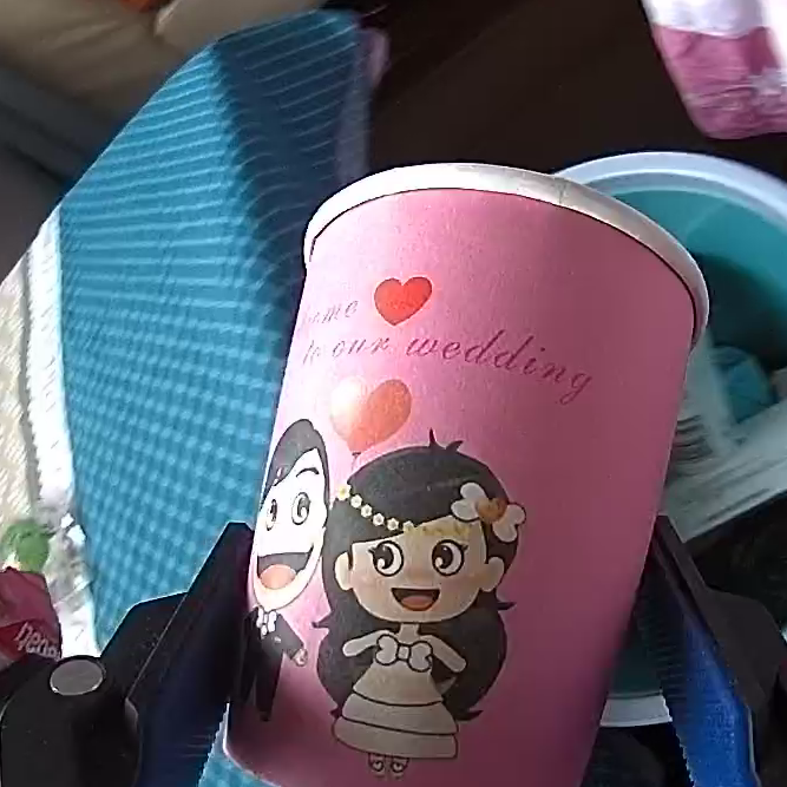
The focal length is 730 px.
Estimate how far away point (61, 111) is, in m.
1.029
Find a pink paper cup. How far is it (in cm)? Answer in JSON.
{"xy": [496, 329], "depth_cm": 9.2}
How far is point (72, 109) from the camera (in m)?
1.038
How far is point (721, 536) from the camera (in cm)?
36.1
